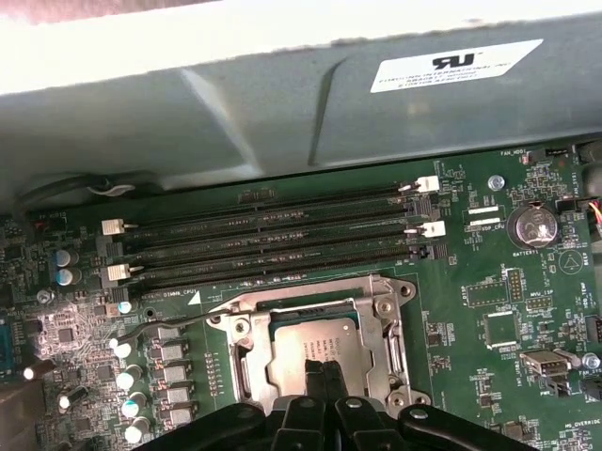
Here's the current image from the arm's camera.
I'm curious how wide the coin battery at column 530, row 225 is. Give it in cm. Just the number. 2.3
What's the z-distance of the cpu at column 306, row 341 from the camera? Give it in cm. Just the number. 17.4
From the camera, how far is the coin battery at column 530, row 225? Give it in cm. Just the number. 17.8
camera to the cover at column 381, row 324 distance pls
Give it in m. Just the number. 0.176
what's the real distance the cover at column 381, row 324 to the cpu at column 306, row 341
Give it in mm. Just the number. 36
